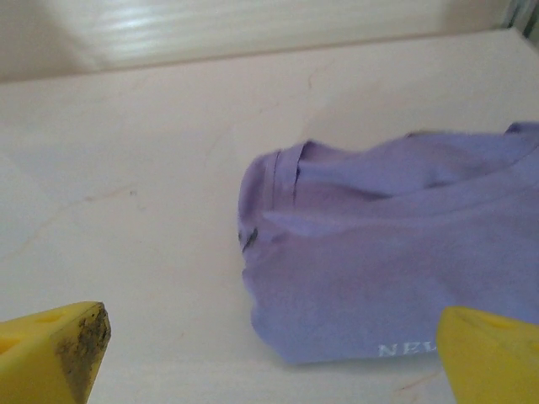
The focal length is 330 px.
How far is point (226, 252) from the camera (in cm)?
24.2
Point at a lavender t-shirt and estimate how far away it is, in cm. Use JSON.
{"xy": [364, 241], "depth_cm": 18.2}
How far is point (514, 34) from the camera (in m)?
0.378
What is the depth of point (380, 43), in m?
0.403
